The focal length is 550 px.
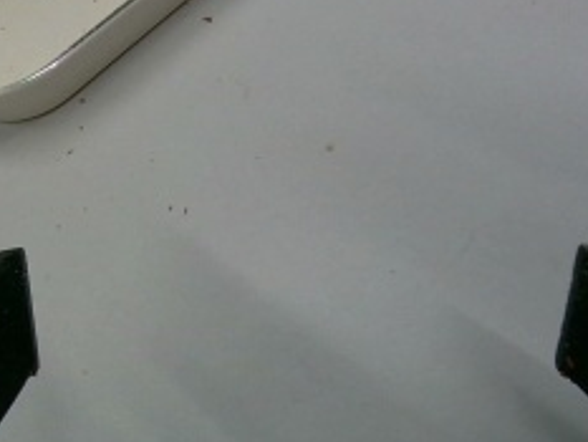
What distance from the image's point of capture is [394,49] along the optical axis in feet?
0.556

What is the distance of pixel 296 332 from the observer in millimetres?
125

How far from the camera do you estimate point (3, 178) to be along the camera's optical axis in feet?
0.520

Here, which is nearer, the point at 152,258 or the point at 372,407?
the point at 372,407

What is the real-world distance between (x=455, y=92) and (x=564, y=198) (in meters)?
0.042

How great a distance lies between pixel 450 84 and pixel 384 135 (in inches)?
1.01

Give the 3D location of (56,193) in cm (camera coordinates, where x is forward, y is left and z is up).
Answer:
(15.3, 6.9, 0.8)

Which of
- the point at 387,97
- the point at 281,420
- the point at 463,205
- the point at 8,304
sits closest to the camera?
the point at 8,304

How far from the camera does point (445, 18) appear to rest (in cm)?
17.4

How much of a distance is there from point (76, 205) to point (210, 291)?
0.049m

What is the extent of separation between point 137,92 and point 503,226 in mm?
114

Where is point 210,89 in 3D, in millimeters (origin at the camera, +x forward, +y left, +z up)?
(169, 26, 41)

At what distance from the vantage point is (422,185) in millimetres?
143

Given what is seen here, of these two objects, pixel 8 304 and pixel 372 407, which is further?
pixel 372 407

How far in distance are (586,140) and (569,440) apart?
2.96 inches

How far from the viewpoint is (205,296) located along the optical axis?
0.432 ft

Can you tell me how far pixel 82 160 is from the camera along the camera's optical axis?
0.521 feet

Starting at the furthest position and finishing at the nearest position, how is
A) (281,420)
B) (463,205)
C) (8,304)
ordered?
(463,205), (281,420), (8,304)

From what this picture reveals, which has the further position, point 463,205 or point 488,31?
point 488,31

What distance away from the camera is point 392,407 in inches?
4.52

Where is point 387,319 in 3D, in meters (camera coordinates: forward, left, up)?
(0.125, -0.021, -0.022)

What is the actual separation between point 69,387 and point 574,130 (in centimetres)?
14.0

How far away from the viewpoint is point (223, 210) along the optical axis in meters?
0.145
